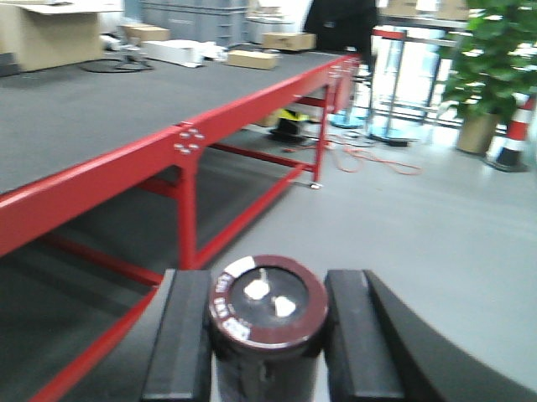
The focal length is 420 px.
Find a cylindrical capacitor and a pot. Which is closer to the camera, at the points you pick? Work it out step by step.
Cylindrical capacitor: at (267, 306), depth: about 10.2 cm
Pot: at (476, 133), depth: about 296.7 cm
Compare the depths: 10.2 < 296.7
Closer to the camera: cylindrical capacitor
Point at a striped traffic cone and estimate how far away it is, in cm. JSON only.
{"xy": [513, 138], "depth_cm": 276.0}
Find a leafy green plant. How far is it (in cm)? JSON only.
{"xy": [491, 59], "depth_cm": 275.2}
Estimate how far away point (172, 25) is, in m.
2.542
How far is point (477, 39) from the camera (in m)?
2.761
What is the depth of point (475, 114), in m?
2.835
